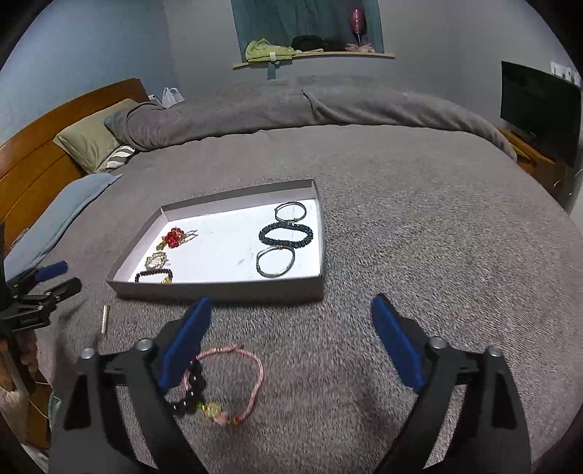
viewer distance to the spot at pixel (401, 109) = 59.4 centimeters
closer to camera (the spot at pixel (325, 315) vs the spot at pixel (175, 352)) = the spot at pixel (175, 352)
estimated depth of the spot at pixel (366, 386) = 14.3 centimeters
range offset the spot at pixel (147, 184) behind the spot at pixel (298, 216) = 25.8 centimeters
the spot at pixel (159, 320) z distance from camera = 21.5 centimeters
the spot at pixel (401, 109)–the spot at pixel (147, 184) distance = 85.7 centimeters
spatial distance the spot at pixel (366, 386) to the spot at pixel (298, 216) = 23.3 centimeters
